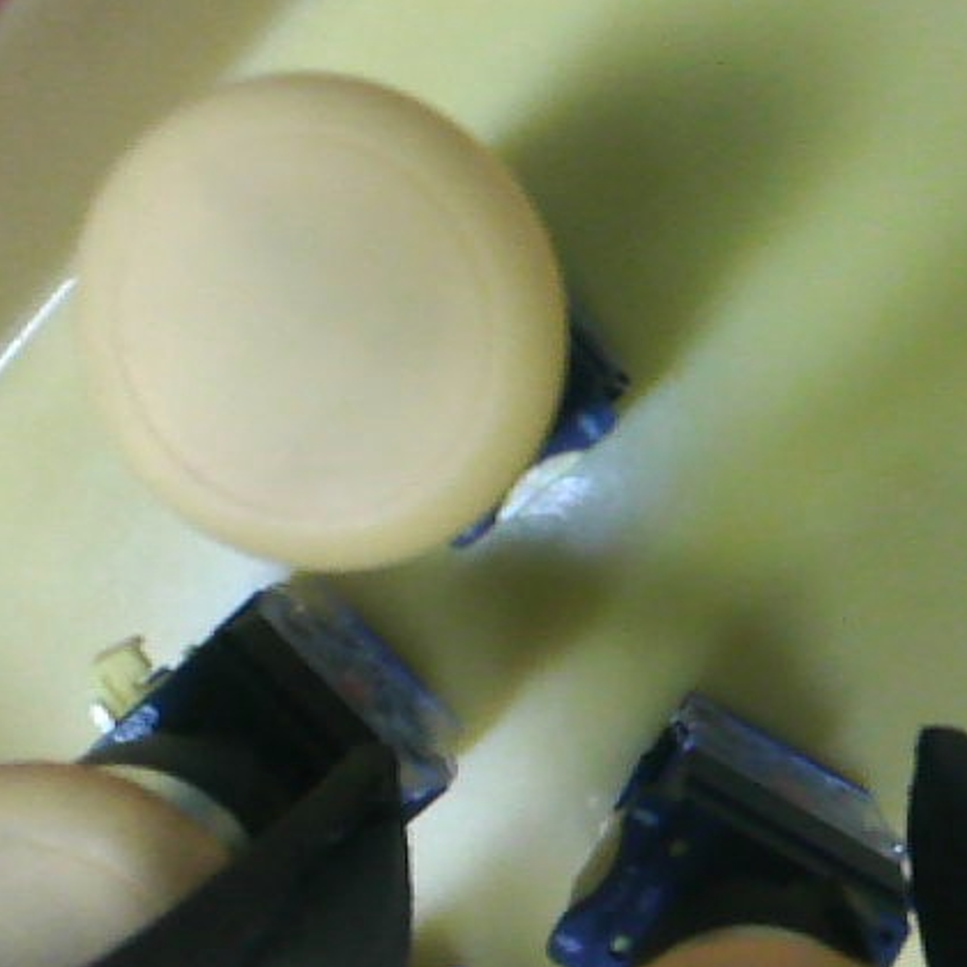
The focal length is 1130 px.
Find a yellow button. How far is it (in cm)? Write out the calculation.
Position in the image: (323, 307)
Opposite edges: (212, 94), (436, 543)
Size in the image = √((436 - 212)² + (543 - 94)²) = 502 px
Physical size ≈ 3.9 cm
Depth = focal length × physical size / size in the image = 1130 × 3.9 / 502 = 8.8 cm
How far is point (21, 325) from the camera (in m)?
0.160
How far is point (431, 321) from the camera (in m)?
0.090
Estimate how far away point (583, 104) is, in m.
0.156
